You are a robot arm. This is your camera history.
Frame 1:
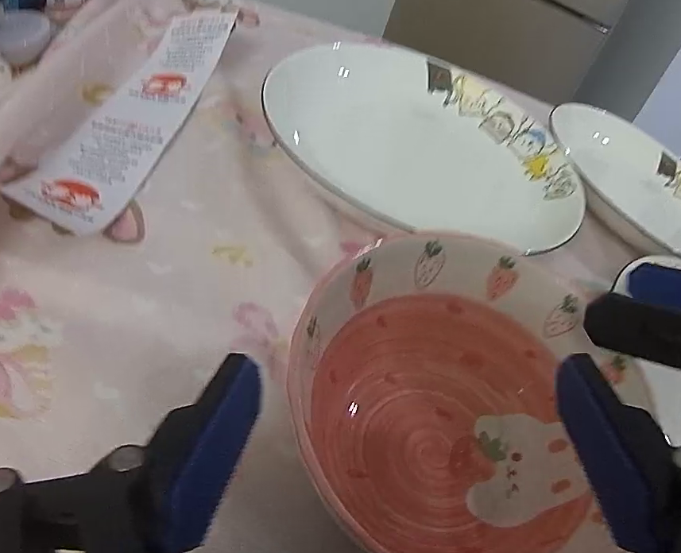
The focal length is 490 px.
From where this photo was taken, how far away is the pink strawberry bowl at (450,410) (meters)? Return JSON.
{"value_m": 0.183}
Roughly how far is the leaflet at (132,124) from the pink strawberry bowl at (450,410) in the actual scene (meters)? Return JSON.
{"value_m": 0.223}
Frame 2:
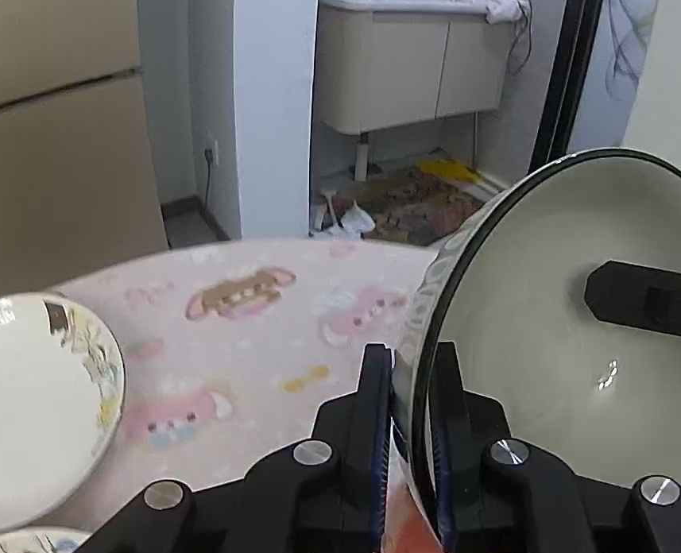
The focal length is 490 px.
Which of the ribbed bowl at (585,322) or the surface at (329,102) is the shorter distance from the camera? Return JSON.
{"value": "ribbed bowl at (585,322)"}
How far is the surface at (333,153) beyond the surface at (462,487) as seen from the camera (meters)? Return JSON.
{"value_m": 1.922}
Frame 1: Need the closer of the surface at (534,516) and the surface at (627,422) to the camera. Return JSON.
{"value": "surface at (627,422)"}
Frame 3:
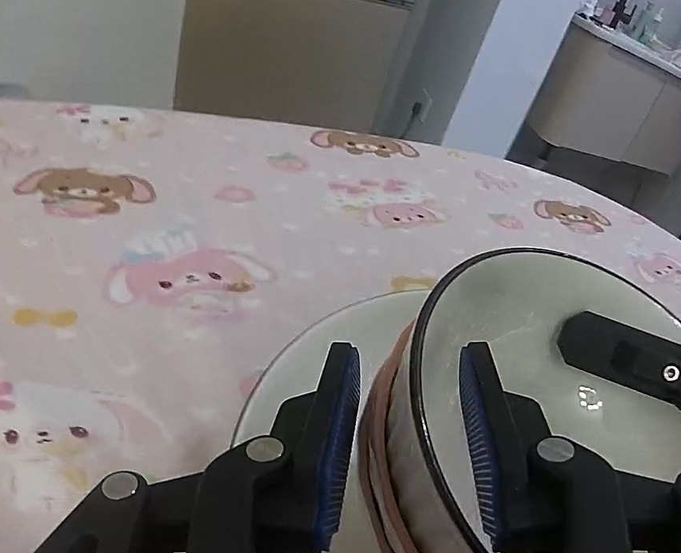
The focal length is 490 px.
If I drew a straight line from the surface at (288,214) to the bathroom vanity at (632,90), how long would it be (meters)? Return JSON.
{"value_m": 1.514}
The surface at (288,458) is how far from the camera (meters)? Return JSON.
{"value_m": 0.079}
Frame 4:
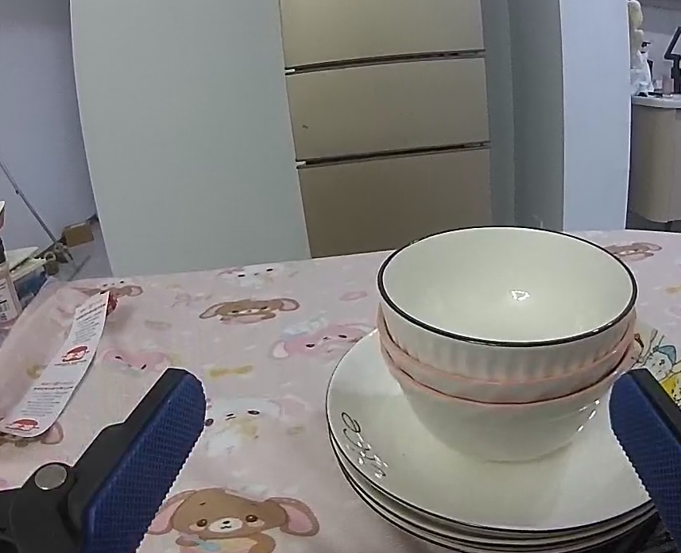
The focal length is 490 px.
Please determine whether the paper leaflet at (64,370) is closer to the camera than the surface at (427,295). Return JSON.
{"value": false}
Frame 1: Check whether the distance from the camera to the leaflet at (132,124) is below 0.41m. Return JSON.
{"value": true}
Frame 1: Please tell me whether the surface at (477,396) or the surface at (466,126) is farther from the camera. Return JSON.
{"value": "surface at (466,126)"}
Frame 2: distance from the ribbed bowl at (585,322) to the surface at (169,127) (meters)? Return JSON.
{"value_m": 1.719}
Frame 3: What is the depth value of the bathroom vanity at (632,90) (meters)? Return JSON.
{"value_m": 1.317}
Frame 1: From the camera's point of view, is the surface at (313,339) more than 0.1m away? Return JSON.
{"value": true}
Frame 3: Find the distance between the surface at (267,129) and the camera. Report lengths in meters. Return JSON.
{"value_m": 0.395}
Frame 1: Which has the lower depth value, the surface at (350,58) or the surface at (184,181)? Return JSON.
{"value": "surface at (184,181)"}
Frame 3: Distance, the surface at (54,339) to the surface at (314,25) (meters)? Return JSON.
{"value_m": 1.009}
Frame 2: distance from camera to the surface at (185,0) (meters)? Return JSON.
{"value_m": 1.372}
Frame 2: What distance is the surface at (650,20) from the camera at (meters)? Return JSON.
{"value_m": 1.294}
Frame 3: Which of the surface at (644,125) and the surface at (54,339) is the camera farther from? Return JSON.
{"value": "surface at (644,125)"}
